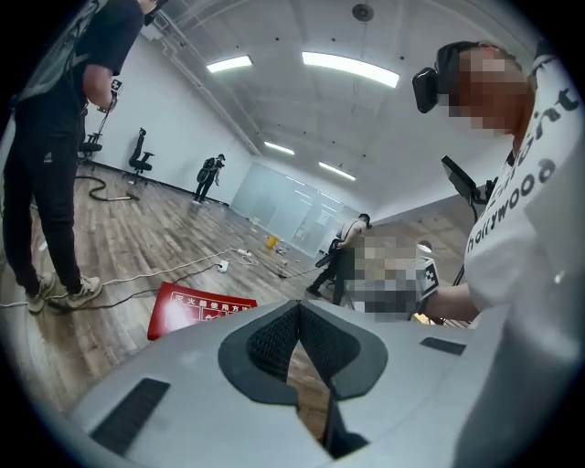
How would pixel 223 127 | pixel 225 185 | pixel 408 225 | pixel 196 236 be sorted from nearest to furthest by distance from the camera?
1. pixel 196 236
2. pixel 223 127
3. pixel 408 225
4. pixel 225 185

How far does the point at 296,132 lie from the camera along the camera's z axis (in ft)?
14.460

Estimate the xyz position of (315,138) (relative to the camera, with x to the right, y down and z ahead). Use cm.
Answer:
(66.6, -330.6, 424.9)

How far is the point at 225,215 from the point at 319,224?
3314 millimetres

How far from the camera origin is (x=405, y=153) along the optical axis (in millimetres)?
2709

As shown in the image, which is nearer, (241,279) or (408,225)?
(241,279)

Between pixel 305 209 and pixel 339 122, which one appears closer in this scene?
pixel 339 122

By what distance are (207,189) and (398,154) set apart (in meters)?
5.612

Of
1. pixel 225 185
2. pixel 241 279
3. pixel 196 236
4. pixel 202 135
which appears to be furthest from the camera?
pixel 225 185

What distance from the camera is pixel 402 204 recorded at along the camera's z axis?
2.699m

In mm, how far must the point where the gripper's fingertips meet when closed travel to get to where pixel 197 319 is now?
412

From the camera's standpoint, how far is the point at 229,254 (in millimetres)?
1959

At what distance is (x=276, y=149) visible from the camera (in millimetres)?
5662

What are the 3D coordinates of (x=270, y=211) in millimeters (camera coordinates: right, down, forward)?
(-1077, -873, 5505)

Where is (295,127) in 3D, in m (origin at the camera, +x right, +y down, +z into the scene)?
(-0.035, -3.683, 4.127)

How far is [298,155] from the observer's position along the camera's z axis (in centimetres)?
542.2

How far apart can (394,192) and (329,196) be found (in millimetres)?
2288

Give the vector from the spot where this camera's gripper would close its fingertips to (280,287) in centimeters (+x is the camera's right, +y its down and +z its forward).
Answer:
(-24.2, 71.9, 176.1)

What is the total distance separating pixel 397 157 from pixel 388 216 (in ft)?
5.517

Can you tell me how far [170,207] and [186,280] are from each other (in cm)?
212.4

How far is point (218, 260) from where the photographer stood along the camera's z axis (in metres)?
1.633

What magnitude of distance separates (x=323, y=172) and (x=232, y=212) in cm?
395.0

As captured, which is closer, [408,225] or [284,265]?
[284,265]

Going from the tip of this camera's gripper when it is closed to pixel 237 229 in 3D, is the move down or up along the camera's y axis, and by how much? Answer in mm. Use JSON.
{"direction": "up", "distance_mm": 134}

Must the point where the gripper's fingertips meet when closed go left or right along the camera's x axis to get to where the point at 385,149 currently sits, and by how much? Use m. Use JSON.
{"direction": "right", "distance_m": 2.412}

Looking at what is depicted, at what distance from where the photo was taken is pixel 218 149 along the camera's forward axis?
4.062 m

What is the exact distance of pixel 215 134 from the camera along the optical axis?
11.804ft
